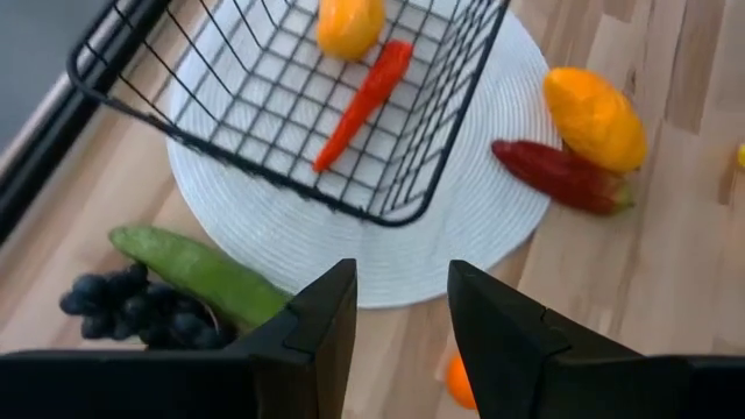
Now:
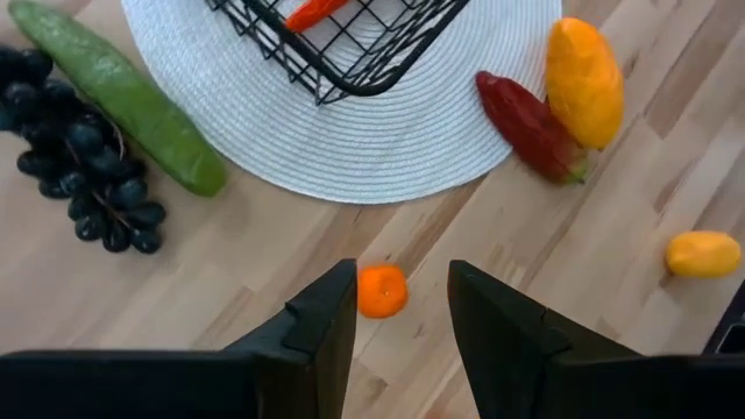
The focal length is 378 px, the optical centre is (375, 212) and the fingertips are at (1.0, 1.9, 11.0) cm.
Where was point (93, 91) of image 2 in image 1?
[183, 281]
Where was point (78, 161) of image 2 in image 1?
[183, 343]
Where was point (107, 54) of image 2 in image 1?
[185, 246]
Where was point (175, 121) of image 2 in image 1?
[250, 283]
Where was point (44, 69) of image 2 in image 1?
[143, 277]
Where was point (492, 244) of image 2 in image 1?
[568, 296]
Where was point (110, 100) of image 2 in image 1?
[197, 285]
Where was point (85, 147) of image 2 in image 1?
[187, 331]
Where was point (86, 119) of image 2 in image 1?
[180, 305]
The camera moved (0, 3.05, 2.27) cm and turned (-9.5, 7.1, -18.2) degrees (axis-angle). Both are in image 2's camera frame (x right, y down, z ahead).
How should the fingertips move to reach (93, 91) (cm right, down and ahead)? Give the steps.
In image 1: (183, 281)
Lens distortion: small
Without the rotation = (183, 281) rotated by (9.5, -7.1, 18.2) degrees = (118, 146)
Disparity in y = 146 − 91 = 55 px
Pixels from centre = 146 − 212 = -66 px
Depth = (focal length × move down − pixels from centre × move ahead) ÷ disparity = (378 × 3.05 − (-66) × 2.27) ÷ 55 = (1152.9 − (-149.82)) ÷ 55 = 1302.72 ÷ 55 = 23.7 cm
Right of the camera ≈ -17.9 cm
Down from the camera ≈ -7.7 cm
From the fingertips = (right, down, depth) − fingertips = (-17.9, -7.7, 23.7) − (1.0, 1.9, 11.0) = (-18.9, -9.6, 12.7) cm
Between the fingers? no
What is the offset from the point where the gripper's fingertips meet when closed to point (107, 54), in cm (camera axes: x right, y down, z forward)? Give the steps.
In image 1: (185, 246)
Lens distortion: small
Without the rotation = (185, 246) rotated by (9.5, -7.1, 18.2) degrees = (129, 110)
Disparity in y = 110 − 54 = 56 px
Pixels from centre = 110 − 212 = -102 px
Depth = (focal length × move down − pixels from centre × move ahead) ÷ disparity = (378 × 3.05 − (-102) × 2.27) ÷ 56 = (1152.9 − (-231.54)) ÷ 56 = 1384.44 ÷ 56 = 24.7 cm
Right of the camera ≈ -17.8 cm
Down from the camera ≈ -10.5 cm
From the fingertips = (right, down, depth) − fingertips = (-17.8, -10.5, 24.7) − (1.0, 1.9, 11.0) = (-18.8, -12.4, 13.7) cm
Between the fingers? no
